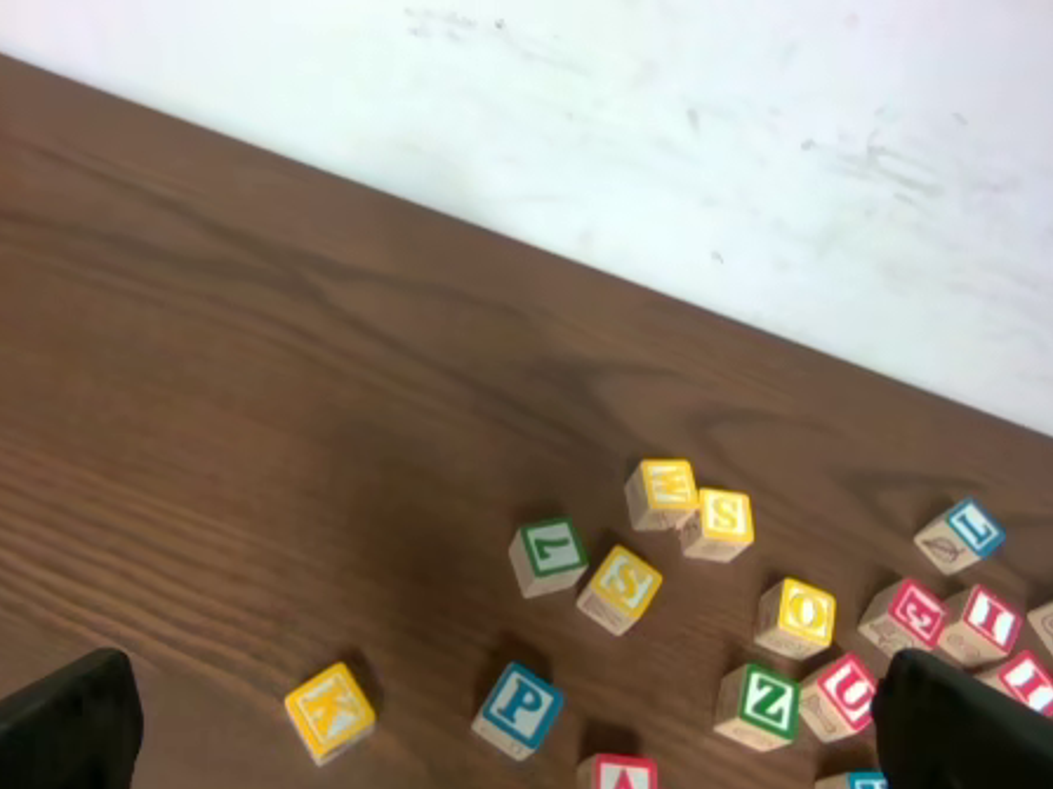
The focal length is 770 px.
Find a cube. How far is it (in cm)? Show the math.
Position in the image: (625, 585)
Edge pixels: (600, 622), (642, 559)
Size in pixels = sqrt((642 - 600)^2 + (622 - 559)^2) = 76 px
Actual size ≈ 4.0 cm
Distance = focal length * actual size / size in pixels = 770 * 4.0 / 76 = 40.5 cm
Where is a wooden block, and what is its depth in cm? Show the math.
Position in the image: (959, 538)
Edge pixels: (931, 560), (990, 516)
Size in pixels = sqrt((990 - 931)^2 + (560 - 516)^2) = 74 px
Actual size ≈ 4.2 cm
Distance = focal length * actual size / size in pixels = 770 * 4.2 / 74 = 43.7 cm
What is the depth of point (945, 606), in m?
0.441
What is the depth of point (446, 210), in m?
0.555
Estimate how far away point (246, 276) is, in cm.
49.3
